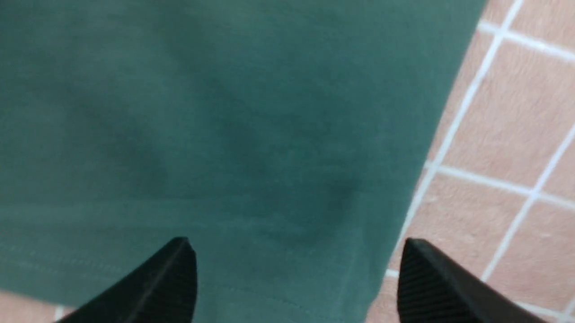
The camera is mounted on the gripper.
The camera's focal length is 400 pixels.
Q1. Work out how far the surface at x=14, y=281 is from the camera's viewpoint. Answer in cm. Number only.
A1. 15.9

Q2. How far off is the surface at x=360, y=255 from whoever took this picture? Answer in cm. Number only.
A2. 15.3

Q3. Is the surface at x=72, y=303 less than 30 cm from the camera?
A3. yes

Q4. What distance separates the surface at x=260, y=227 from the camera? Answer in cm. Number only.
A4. 14.7

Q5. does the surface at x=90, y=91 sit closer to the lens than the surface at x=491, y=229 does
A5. yes

